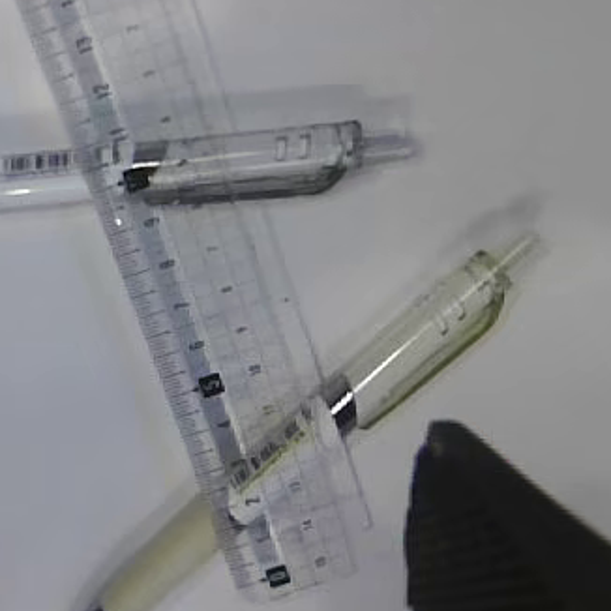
The picture puts the pen at pixel x=460, y=308 at a depth of 21 cm.
Compared with the fingertips, the pen at pixel x=460, y=308 sits off to the side by 6 cm to the right.
